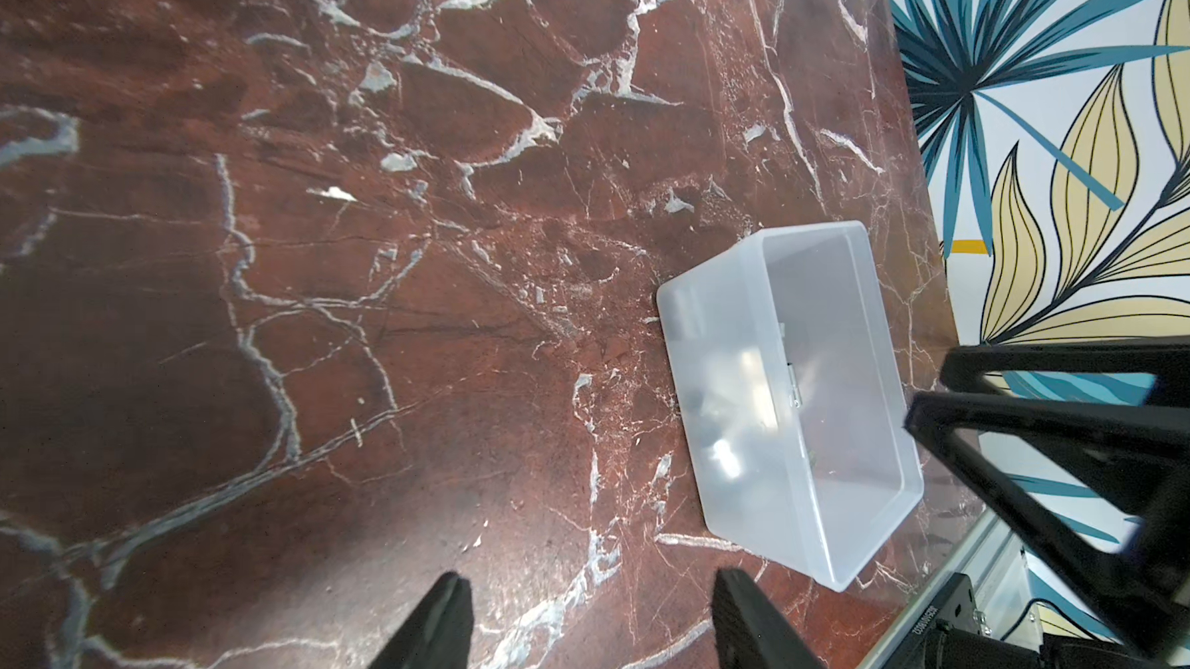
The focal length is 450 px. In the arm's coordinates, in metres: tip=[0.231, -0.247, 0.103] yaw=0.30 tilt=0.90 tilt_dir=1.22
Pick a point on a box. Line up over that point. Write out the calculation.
Box: at (833, 380)
Spot straight below the gripper: (442, 523)
Offset right in the picture ≈ 0.220 m
Offset up in the picture ≈ 0.060 m
Picture right, in the arm's axes = (cos(yaw), sin(yaw)) = (cos(0.30), sin(0.30)) = (0.955, 0.296)
Picture up, in the arm's axes = (-sin(yaw), cos(yaw)) = (-0.296, 0.955)
Move = offset right · picture right + offset up · picture up = 0.220 · (0.955, 0.296) + 0.060 · (-0.296, 0.955) = (0.192, 0.122) m
New position = tip + move = (0.231, -0.247) + (0.192, 0.122) = (0.423, -0.125) m
Length of the move = √(0.192² + 0.122²) = 0.227 m
Lined up before moving (within 0.02 m)? 0.227 ≥ 0.02, so no
